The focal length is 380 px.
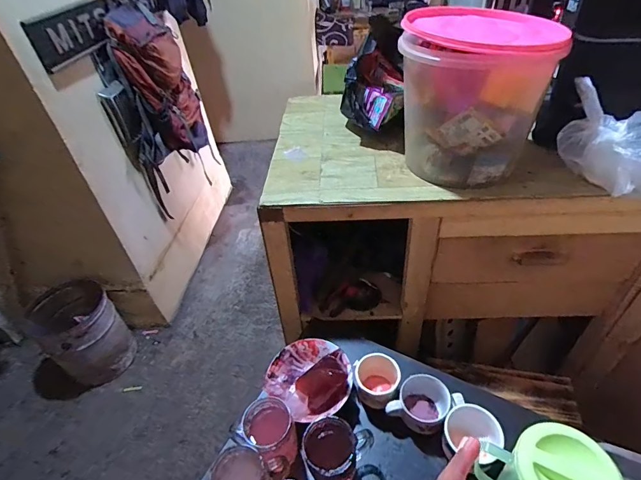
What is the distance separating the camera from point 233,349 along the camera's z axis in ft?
5.695

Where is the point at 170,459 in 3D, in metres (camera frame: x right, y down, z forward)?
(-0.578, 0.850, 1.492)

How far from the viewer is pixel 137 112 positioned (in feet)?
5.157

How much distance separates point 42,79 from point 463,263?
4.906ft

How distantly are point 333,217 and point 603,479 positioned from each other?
1.674 feet

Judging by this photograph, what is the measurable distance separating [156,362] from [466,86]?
1704 millimetres

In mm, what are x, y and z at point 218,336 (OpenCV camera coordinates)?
(-478, 453, 1792)

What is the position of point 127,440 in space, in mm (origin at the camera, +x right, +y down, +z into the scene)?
(-753, 784, 1506)

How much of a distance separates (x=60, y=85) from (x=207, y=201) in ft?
3.436

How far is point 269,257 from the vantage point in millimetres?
768

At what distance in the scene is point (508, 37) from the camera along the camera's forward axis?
590 millimetres

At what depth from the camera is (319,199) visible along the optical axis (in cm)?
70.3

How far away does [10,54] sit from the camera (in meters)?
1.034

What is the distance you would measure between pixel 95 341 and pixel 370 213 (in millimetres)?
1441

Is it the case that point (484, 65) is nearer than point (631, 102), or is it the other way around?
point (484, 65)

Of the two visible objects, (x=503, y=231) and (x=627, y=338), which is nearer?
(x=503, y=231)

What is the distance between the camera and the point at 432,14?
684 millimetres

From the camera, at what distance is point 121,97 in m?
1.503

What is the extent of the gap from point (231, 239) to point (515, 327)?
1705 mm

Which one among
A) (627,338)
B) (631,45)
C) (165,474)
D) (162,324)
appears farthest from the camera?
(162,324)

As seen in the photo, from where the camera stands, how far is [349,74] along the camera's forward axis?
0.800 m

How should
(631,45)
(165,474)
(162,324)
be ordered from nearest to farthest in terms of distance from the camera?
(631,45), (165,474), (162,324)

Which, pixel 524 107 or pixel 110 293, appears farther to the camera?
pixel 110 293
